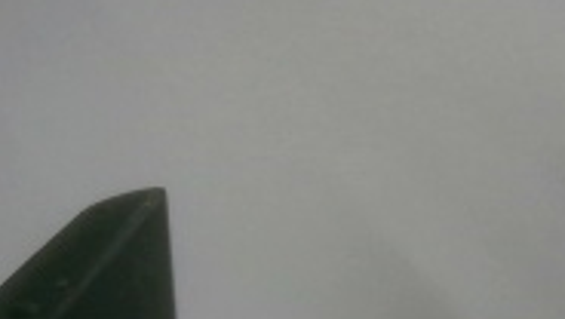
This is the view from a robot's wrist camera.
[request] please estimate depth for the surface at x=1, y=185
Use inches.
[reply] Maybe 9.2 in.
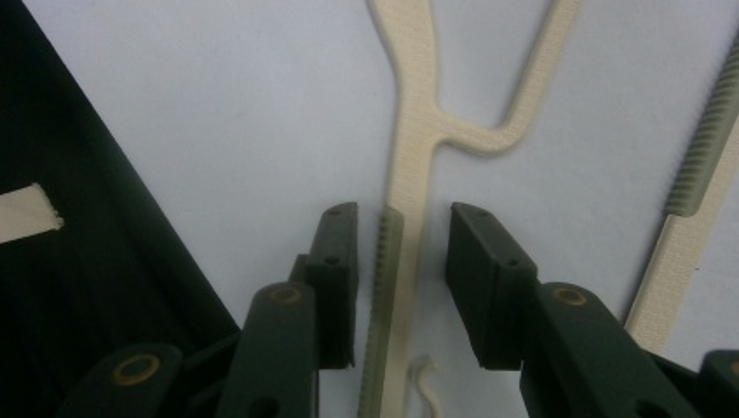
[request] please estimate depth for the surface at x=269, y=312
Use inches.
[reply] Maybe 2.4 in.
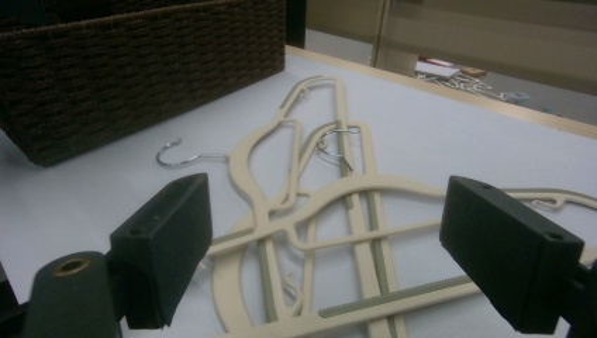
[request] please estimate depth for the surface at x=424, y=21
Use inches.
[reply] Maybe 61.8 in.
